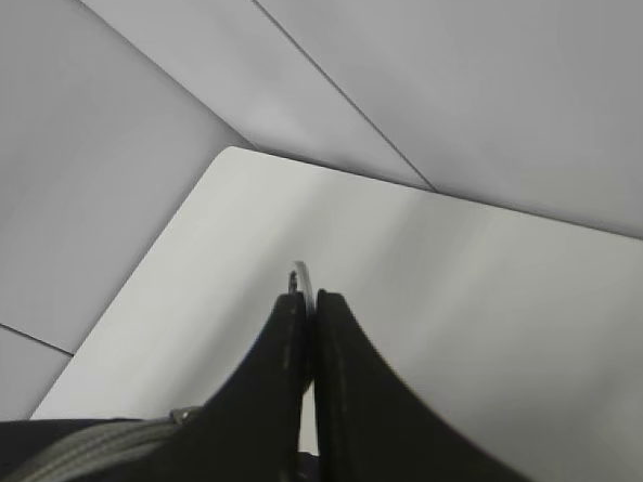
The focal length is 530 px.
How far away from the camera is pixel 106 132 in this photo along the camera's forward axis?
2.036ft

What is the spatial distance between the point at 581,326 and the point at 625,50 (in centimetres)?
13.6

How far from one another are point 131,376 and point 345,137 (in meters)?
0.336

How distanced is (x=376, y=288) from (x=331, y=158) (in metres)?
0.160

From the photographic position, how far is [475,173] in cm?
29.7

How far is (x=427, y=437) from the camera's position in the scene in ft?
0.224

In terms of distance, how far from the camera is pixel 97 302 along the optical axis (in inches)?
26.45

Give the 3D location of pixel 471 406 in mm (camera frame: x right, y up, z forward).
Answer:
(72, -80, 263)

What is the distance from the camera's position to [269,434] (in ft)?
0.226

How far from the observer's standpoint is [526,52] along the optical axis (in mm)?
175

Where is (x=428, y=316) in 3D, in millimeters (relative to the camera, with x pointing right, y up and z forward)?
(61, -43, 309)

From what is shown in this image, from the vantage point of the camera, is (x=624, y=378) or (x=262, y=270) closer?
(x=624, y=378)

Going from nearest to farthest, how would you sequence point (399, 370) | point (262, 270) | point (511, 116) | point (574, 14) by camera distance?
1. point (574, 14)
2. point (511, 116)
3. point (399, 370)
4. point (262, 270)

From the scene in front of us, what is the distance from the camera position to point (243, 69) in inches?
15.57

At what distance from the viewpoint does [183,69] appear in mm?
540

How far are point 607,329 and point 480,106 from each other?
11.1 cm

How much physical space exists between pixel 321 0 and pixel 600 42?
0.119m

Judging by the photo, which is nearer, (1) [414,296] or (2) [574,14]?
(2) [574,14]

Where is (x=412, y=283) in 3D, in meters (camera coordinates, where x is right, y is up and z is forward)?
(0.056, -0.026, 0.331)

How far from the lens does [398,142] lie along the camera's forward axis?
12.82 inches

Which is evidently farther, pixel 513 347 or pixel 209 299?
pixel 209 299

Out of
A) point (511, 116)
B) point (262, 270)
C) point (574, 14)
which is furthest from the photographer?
point (262, 270)

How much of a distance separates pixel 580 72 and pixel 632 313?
0.117 metres
